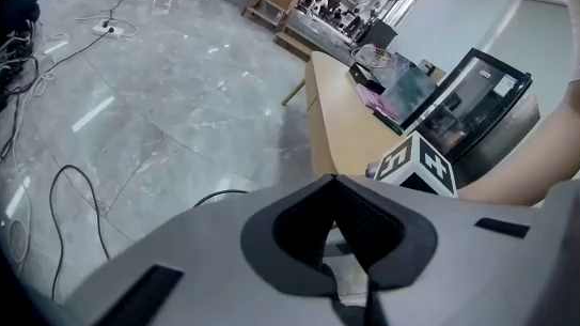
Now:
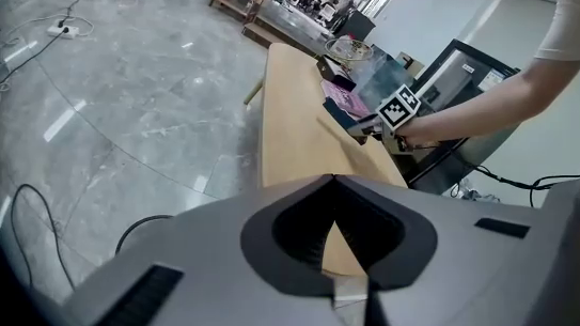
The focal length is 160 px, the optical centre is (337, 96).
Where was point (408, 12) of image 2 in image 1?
[429, 20]
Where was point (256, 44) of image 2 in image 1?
[287, 51]
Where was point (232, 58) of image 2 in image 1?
[267, 64]
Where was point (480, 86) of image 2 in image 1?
[496, 90]
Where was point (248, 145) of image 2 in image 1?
[287, 141]
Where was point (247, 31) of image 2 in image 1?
[278, 39]
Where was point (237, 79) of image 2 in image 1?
[274, 83]
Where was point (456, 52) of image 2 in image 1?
[475, 60]
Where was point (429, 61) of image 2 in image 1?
[450, 68]
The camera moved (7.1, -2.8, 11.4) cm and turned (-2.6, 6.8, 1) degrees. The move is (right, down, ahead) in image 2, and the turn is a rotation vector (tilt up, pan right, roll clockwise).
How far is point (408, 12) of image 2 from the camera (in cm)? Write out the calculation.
Same point in image 1: (429, 20)
Lens distortion: too large to triangulate
Estimated depth ≈ 266.0 cm
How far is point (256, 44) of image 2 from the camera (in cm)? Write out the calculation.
Same point in image 1: (287, 51)
Lens distortion: too large to triangulate
Estimated depth ≈ 173.4 cm
